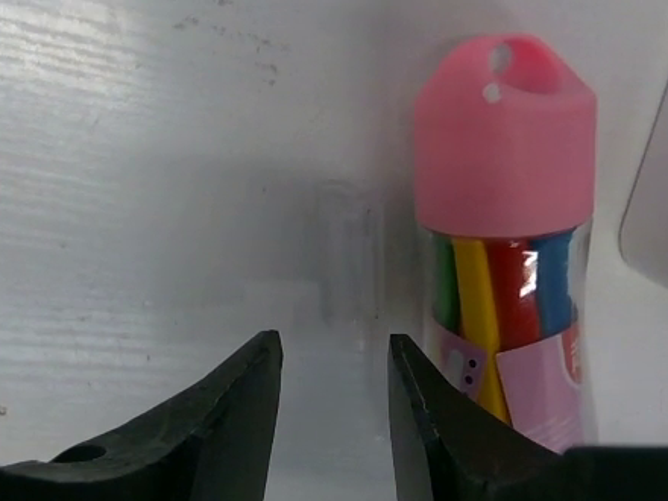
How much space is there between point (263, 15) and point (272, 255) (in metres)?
0.06

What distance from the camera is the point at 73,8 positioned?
0.13 metres

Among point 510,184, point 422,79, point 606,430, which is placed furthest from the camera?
point 606,430

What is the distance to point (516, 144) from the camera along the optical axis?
122 mm

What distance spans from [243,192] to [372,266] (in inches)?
1.61

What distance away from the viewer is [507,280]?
134mm

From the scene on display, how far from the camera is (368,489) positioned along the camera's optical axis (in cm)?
19.0

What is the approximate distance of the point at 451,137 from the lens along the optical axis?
127 mm

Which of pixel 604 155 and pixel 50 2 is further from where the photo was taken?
pixel 604 155

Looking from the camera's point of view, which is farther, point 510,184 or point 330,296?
point 330,296

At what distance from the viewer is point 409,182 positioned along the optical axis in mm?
160

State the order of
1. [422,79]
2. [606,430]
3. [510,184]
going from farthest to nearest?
[606,430]
[422,79]
[510,184]

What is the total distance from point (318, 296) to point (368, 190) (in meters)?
0.03

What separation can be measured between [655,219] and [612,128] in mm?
29

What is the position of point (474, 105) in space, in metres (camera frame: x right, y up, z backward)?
(0.029, 0.030, -0.123)

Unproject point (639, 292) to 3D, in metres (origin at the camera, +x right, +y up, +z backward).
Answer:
(0.099, -0.014, -0.189)

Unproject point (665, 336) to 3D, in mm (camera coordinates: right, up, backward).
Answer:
(113, -29, -197)

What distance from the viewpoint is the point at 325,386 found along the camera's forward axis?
6.87 inches

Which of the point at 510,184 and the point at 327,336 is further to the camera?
the point at 327,336

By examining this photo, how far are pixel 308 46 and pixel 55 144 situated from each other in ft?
0.21

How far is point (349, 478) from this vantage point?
0.19m

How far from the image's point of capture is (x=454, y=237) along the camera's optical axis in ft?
0.45
